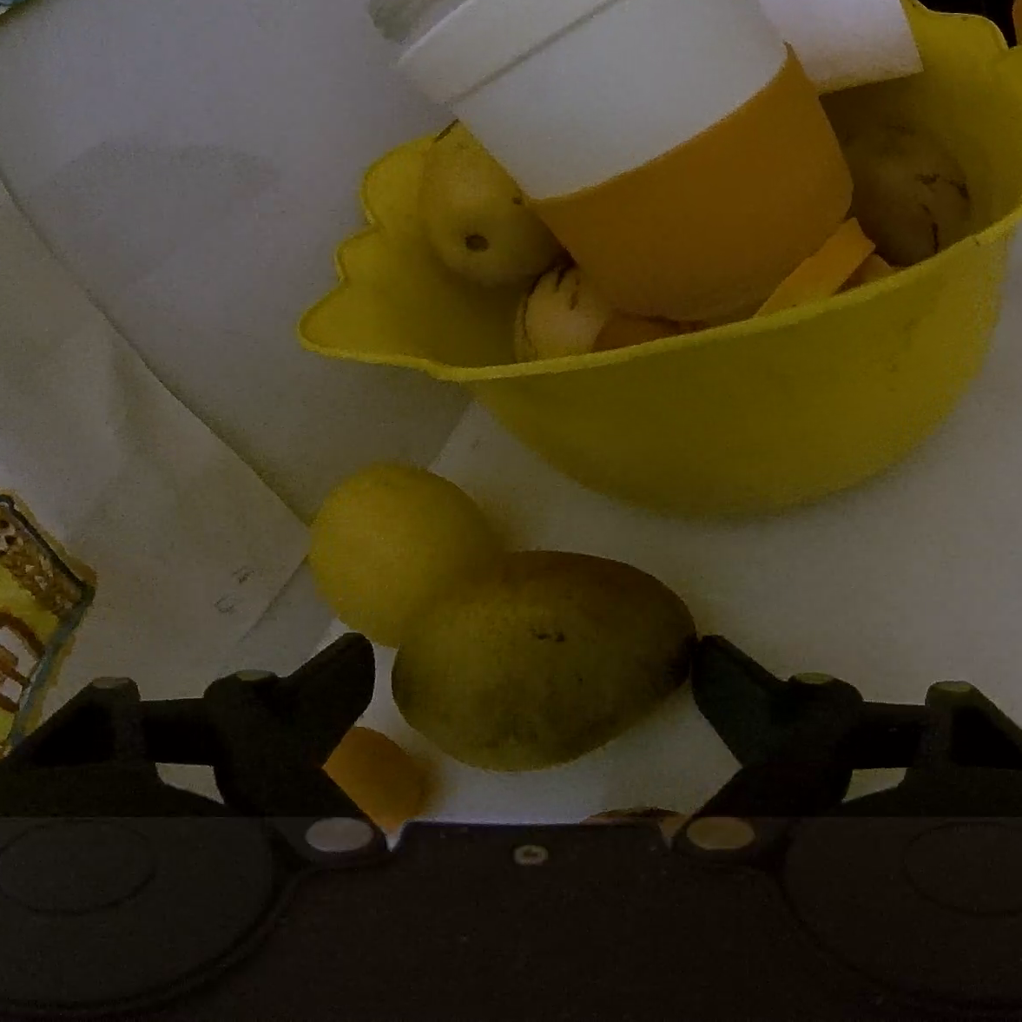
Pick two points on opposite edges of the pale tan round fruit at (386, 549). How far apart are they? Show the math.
Actual span ≈ 5.2 cm
Opposite edges: (326, 600), (459, 489)
Apparent span = √((459 - 326)² + (600 - 489)²) = 173 px
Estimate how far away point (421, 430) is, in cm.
25.1
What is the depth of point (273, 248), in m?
0.191
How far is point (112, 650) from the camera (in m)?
0.162
